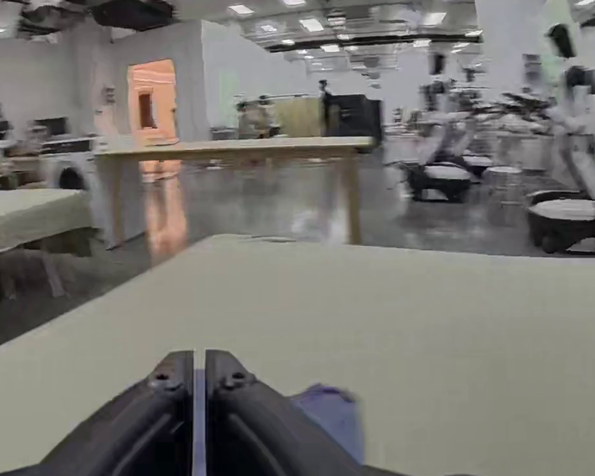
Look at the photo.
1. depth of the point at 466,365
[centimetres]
About 61.4 centimetres.
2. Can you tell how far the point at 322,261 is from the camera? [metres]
Roughly 1.127 metres.
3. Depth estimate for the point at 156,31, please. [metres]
Somewhere near 6.463 metres.
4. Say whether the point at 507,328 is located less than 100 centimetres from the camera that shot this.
Yes.
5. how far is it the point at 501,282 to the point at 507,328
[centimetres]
Somewhere around 25.1 centimetres.
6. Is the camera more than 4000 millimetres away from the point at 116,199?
No.
